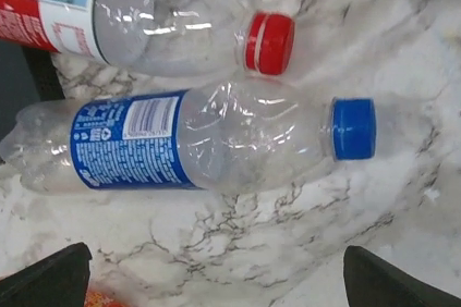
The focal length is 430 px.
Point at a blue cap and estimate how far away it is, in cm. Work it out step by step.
Pixel: (354, 124)
Edges: (354, 99), (354, 159)
Size in pixels = 159 - 99 = 60 px
True size ≈ 2.8 cm
Depth = focal length × true size / size in pixels = 430 × 2.8 / 60 = 20.1 cm
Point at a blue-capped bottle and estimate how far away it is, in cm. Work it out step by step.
Pixel: (245, 135)
Edges: (182, 90), (194, 187)
Size in pixels = √((194 - 182)² + (187 - 90)²) = 98 px
True size ≈ 5.3 cm
Depth = focal length × true size / size in pixels = 430 × 5.3 / 98 = 23.3 cm
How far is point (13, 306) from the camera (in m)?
0.098
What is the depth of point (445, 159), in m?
0.224
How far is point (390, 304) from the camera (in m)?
0.105
